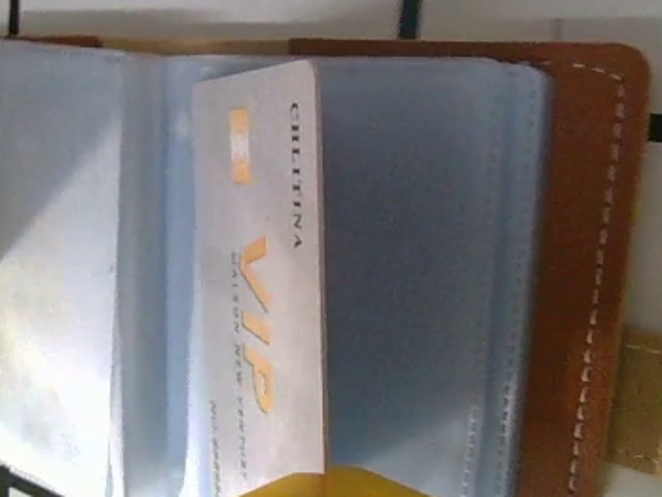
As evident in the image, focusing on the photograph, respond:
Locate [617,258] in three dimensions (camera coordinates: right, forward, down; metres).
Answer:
(0.042, 0.111, 0.001)

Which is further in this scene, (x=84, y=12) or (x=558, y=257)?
(x=84, y=12)

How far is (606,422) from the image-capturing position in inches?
4.50

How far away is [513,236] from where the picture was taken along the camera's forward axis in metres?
0.115

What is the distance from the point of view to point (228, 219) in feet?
0.384

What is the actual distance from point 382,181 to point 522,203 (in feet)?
0.074

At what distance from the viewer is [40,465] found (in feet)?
0.544

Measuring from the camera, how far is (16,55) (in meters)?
0.153

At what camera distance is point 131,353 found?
0.471ft

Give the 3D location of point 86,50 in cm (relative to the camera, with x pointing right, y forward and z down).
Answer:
(-4.7, 14.1, -3.8)

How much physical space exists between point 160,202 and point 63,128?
0.027 m

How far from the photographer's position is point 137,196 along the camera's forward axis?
0.453 feet

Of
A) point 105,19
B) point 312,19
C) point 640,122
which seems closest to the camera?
point 640,122

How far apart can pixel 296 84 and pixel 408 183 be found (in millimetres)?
25

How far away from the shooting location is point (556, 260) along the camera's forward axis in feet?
0.376

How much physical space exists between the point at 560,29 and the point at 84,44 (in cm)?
10.0

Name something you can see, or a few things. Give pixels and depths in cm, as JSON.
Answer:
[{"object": "pale grey-white VIP credit card", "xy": [266, 287], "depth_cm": 10.6}]

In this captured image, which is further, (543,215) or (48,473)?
(48,473)
